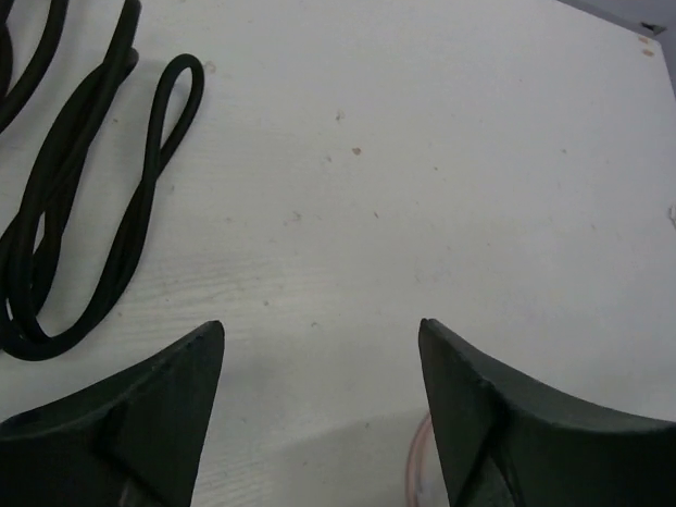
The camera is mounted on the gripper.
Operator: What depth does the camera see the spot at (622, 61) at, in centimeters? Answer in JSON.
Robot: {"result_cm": 52.0}
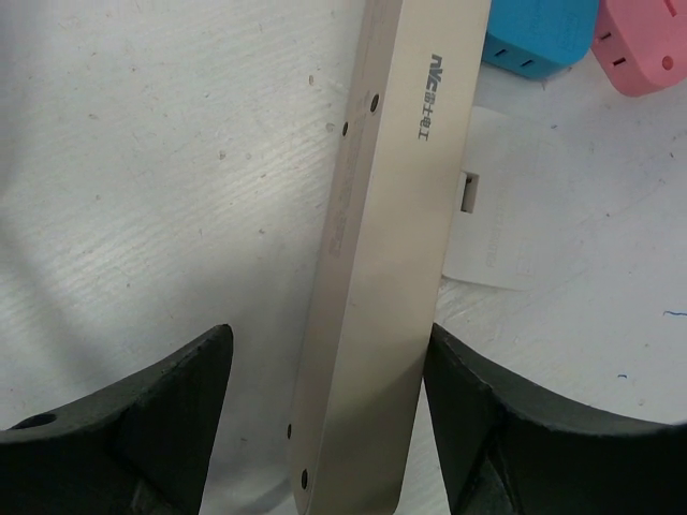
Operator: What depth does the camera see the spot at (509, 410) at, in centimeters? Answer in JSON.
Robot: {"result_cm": 7.6}
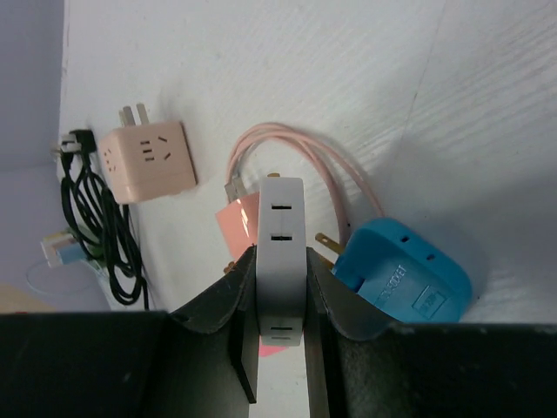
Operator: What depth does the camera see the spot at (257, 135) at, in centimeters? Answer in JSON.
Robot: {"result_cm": 21.1}
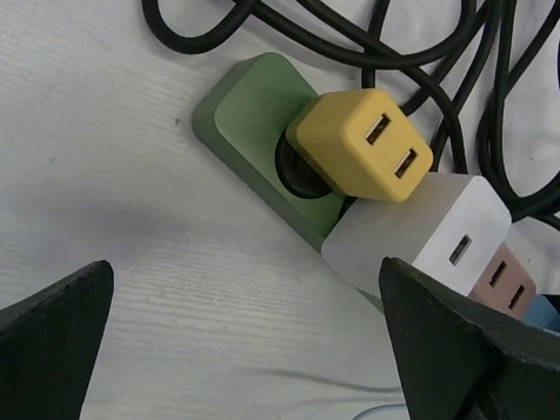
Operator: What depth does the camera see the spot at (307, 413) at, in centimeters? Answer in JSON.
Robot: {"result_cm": 26.2}
